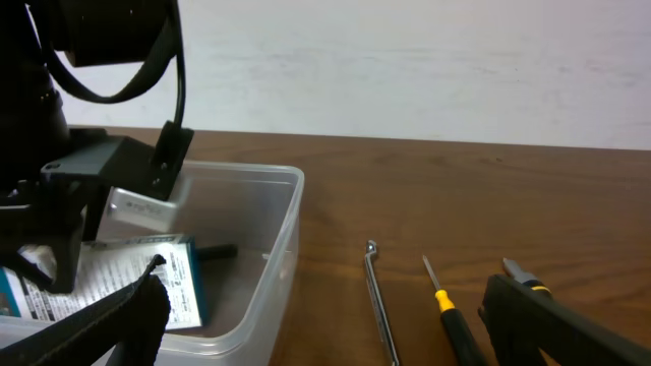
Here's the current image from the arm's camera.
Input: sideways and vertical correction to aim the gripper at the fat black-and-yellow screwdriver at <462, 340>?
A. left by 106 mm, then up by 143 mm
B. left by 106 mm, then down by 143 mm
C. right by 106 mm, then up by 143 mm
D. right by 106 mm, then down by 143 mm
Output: D.
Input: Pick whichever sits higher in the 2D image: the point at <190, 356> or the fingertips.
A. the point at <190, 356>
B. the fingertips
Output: B.
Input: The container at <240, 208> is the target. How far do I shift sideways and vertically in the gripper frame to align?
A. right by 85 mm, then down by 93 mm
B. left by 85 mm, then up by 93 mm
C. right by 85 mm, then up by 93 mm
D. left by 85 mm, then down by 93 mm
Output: D.
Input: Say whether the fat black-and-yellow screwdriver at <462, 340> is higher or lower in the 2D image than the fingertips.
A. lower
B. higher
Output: A.
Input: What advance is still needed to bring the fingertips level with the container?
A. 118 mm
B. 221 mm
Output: B.
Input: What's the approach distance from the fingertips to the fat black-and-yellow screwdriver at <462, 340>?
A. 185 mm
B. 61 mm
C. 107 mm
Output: C.
